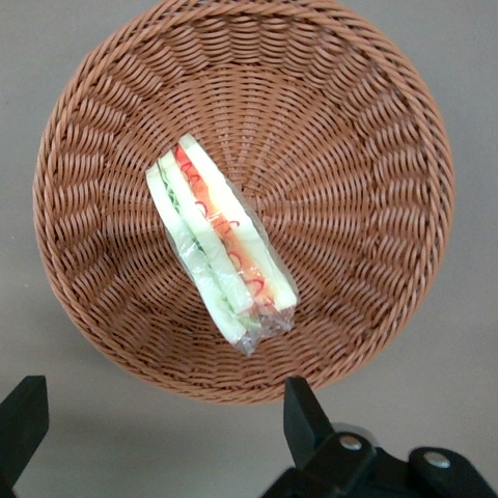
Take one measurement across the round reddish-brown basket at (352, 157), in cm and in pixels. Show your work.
Actual size ≈ 29.1 cm
Edge pixels: (33, 201), (453, 201)
Size in pixels = 453 - 33 = 420 px
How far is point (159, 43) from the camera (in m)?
0.266
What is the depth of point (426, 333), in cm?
35.5
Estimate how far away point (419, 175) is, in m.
0.281
